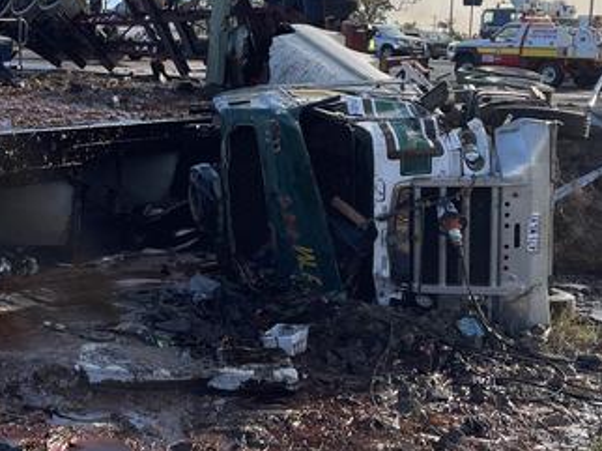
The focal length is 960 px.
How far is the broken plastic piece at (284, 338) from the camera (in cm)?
571.5
